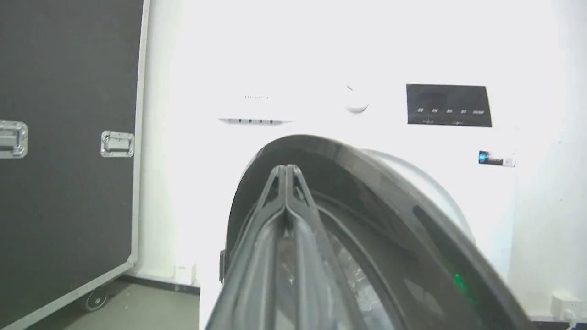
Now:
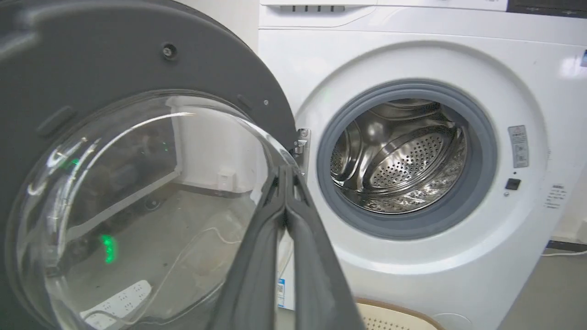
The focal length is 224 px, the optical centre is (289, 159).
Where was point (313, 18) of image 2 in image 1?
[255, 126]
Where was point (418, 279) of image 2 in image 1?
out of view
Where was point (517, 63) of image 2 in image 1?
[427, 164]
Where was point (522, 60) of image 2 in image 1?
[430, 161]
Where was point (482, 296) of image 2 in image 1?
out of view
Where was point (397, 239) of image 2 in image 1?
out of view
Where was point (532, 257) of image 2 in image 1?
out of view
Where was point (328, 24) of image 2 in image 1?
[268, 133]
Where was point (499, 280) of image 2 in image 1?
out of view
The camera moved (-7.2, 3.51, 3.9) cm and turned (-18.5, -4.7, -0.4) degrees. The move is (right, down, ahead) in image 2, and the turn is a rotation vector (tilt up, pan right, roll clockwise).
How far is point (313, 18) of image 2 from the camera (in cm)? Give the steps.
In image 1: (255, 126)
Lens distortion: small
Corrected for the turn = (255, 126) rotated by (18.5, 4.7, 0.4) degrees = (272, 46)
Disparity in x = 272 - 313 = -41 px
Pixels from centre = 272 - 289 = -17 px
Depth = (focal length * move right - pixels from centre * move ahead) / disparity = (224 * (-7.2) - (-17) * 3.9) / (-41) = (-1612.8 - (-66.3)) / (-41) = -1546.5 / (-41) = 37.7 cm
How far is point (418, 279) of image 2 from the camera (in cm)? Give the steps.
In image 1: out of view, so can't triangulate
Estimated depth ~ 49.1 cm
